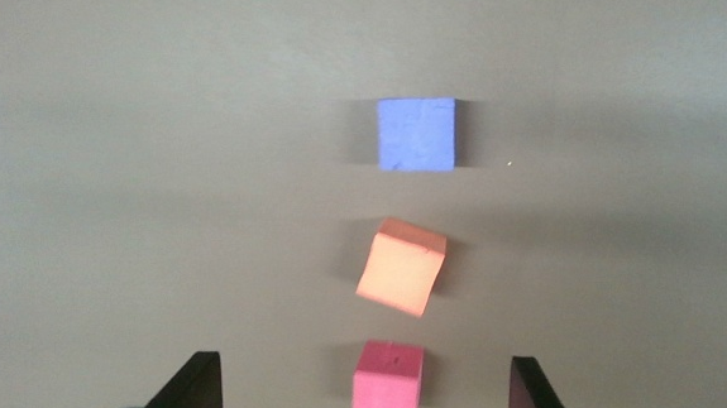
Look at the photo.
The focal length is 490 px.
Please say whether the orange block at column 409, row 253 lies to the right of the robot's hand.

Yes.

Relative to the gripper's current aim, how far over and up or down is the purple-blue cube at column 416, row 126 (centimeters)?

Right: 2.6 centimetres, up: 9.9 centimetres.

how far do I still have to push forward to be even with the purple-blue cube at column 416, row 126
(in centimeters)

About 24.1 centimetres.

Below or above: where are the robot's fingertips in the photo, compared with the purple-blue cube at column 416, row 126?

Below.

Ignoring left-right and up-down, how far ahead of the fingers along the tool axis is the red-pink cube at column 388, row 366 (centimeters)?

About 29.2 centimetres.

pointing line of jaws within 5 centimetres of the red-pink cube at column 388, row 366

No.

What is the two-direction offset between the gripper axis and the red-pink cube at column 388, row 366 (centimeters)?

Right: 0.2 centimetres, down: 12.4 centimetres.

